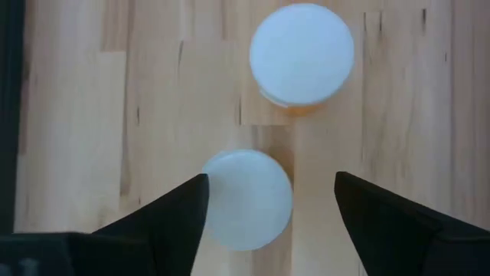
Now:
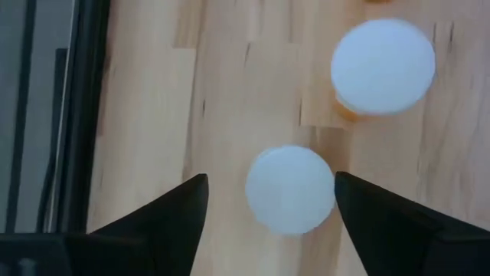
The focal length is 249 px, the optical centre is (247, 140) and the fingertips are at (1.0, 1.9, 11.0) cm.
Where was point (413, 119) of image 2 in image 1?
[351, 110]
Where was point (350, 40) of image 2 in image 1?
[266, 28]
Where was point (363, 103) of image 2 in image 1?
[289, 94]
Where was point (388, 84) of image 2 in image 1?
[310, 72]
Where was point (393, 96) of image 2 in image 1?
[315, 85]
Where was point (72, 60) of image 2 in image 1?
out of view
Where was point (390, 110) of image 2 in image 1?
[314, 99]
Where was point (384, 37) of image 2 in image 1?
[301, 23]
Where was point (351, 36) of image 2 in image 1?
[266, 23]
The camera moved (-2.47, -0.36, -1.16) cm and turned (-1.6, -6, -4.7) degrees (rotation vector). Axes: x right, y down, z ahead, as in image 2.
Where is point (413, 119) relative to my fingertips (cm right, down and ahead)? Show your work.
In image 1: (351, 110)
Lens distortion: small
With the camera's turn undone = (351, 110) rotated by (1.6, 6, 4.7) degrees = (386, 111)
Disparity in x = 386 - 413 = -27 px
Pixels from centre = 386 - 247 = 139 px
Depth = (focal length * move right - pixels from centre * move ahead) / disparity = (249 * (-2.47) - 139 * (-1.16)) / (-27) = (-615.03 - (-161.24)) / (-27) = -453.79 / (-27) = 16.8 cm
Right of the camera = (x - centre x) * depth / focal length = (413 - 247) * 16.8 / 249 = 11.2 cm
Down from the camera = (y - centre y) * depth / focal length = (119 - 140) * 16.8 / 249 = -1.4 cm
From the fingertips = (right, down, depth) - fingertips = (11.2, -1.4, 16.8) - (1.0, 1.9, 11.0) = (10.2, -3.3, 5.8) cm
Would closing now pinch that exact spot? no
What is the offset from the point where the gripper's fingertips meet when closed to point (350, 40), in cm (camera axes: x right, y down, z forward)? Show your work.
In image 1: (266, 28)
Lens distortion: small
With the camera's turn undone = (266, 28) rotated by (1.6, 6, 4.7) degrees = (303, 21)
Disparity in x = 303 - 350 = -47 px
Pixels from centre = 303 - 247 = 56 px
Depth = (focal length * move right - pixels from centre * move ahead) / disparity = (249 * (-2.47) - 56 * (-1.16)) / (-47) = (-615.03 - (-64.96)) / (-47) = -550.07 / (-47) = 11.7 cm
Right of the camera = (x - centre x) * depth / focal length = (350 - 247) * 11.7 / 249 = 4.8 cm
Down from the camera = (y - centre y) * depth / focal length = (40 - 140) * 11.7 / 249 = -4.7 cm
From the fingertips = (right, down, depth) - fingertips = (4.8, -4.7, 11.7) - (1.0, 1.9, 11.0) = (3.8, -6.6, 0.7) cm
Would closing now pinch that exact spot? no
